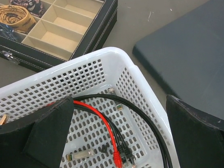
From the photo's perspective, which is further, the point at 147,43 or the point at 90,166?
the point at 147,43

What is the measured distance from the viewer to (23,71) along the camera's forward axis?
1.339 ft

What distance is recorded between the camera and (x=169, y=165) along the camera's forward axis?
0.784 ft

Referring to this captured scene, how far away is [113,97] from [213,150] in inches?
10.78

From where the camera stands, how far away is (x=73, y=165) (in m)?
0.328

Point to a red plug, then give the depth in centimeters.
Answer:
(116, 158), 31.1 centimeters

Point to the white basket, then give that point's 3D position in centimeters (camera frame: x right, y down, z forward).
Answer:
(126,62), at (2.7, -4.0, 29.3)

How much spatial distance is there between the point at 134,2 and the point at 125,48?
18.2cm

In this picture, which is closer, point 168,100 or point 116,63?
point 168,100

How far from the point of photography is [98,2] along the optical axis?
404 millimetres

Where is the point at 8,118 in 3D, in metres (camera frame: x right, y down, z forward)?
(-0.198, 0.066, 0.311)

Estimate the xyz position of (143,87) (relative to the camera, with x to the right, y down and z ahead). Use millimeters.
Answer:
(56, 5, 275)

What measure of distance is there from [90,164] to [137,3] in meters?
0.478

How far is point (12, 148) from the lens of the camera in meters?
0.070

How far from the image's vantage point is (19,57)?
1.179 ft

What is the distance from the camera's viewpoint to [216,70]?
14.44 inches

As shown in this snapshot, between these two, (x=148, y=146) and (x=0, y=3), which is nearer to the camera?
(x=148, y=146)

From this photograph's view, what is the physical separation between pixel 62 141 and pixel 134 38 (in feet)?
1.260

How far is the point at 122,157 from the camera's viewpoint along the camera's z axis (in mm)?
323
